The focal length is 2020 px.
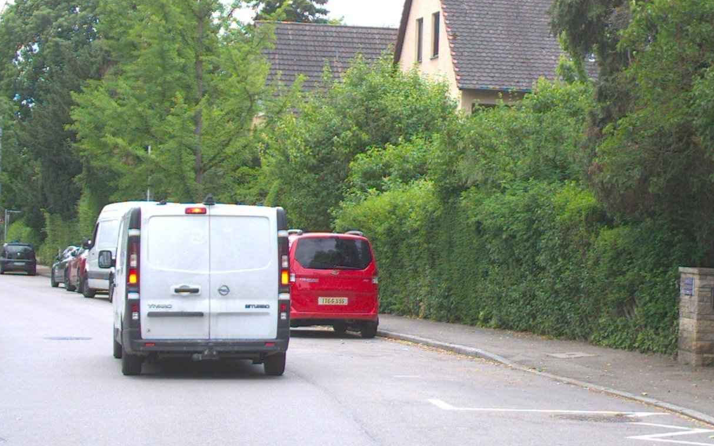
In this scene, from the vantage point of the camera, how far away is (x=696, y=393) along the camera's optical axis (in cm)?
2136

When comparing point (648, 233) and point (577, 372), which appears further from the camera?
point (648, 233)

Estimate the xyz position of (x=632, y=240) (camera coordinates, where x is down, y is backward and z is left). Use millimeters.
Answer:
(235, -27217, -3732)

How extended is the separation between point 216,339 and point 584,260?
29.2 feet

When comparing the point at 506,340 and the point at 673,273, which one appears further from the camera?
the point at 506,340

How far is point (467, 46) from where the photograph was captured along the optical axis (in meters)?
58.5

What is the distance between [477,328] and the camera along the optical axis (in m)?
34.0

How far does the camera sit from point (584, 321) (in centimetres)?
2971

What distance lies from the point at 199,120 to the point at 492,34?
12687 mm

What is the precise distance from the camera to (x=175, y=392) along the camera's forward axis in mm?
21376

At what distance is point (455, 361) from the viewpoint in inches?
1070

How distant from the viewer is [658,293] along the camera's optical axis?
26564 millimetres

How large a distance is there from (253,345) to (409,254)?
18385 millimetres

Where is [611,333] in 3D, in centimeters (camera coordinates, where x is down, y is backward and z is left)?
(157, -2873, -363)

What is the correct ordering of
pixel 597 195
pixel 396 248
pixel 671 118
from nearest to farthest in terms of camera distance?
1. pixel 671 118
2. pixel 597 195
3. pixel 396 248

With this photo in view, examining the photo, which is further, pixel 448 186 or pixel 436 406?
pixel 448 186

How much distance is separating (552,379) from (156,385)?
188 inches

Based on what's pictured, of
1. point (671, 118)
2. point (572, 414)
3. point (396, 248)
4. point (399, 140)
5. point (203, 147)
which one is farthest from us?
point (203, 147)

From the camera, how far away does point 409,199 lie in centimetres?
3931

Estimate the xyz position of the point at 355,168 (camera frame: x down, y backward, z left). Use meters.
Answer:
(-1.29, -48.39, 0.04)

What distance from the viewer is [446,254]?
37.4 metres

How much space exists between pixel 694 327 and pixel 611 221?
10.2ft

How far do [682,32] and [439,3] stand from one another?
39.5m
